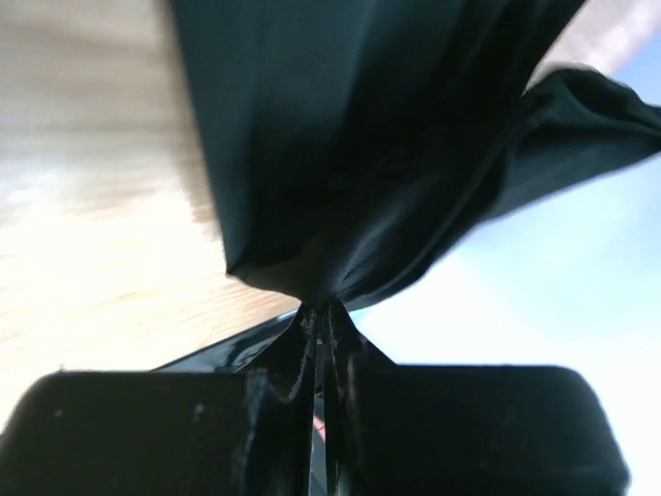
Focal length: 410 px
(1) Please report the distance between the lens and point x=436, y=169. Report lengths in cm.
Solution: 18.7 cm.
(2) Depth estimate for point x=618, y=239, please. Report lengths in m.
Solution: 0.490 m.
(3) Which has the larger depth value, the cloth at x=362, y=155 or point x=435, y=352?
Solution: Point x=435, y=352.
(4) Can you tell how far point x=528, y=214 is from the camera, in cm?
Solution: 55.0 cm.
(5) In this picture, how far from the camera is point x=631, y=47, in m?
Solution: 0.376 m.
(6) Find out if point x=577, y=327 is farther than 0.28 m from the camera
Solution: Yes.
